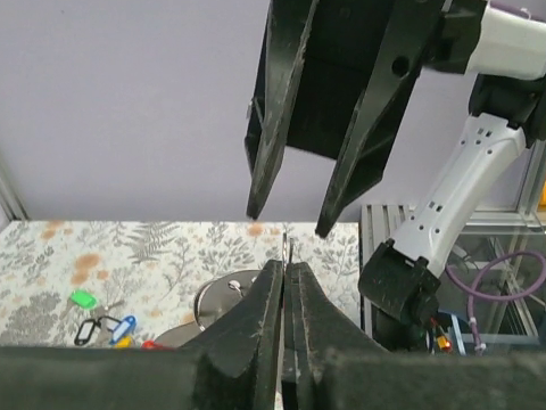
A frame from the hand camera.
> From the camera, how far is the spot at pixel (523, 34) (mm)? Digits only.
408
> Please report the distance between the lens and the spot at pixel (140, 257). Measure in mm. Digits only.
790
> I wonder if the spot at pixel (72, 22) is further away from the camera than the spot at pixel (484, 160). Answer yes or no.
yes
> From the camera, how far is the spot at pixel (413, 0) (mm)? Digits only.
187
> Tell me the distance from the camera to the spot at pixel (84, 388). Measure in mm. Digits only.
32
> Give me the direct distance from the spot at pixel (413, 0) to the spot at pixel (84, 388). Measure in mm. Digits only.
199
> The spot at pixel (140, 257) to the spot at pixel (72, 22), how far (mm)? Digits only.
404
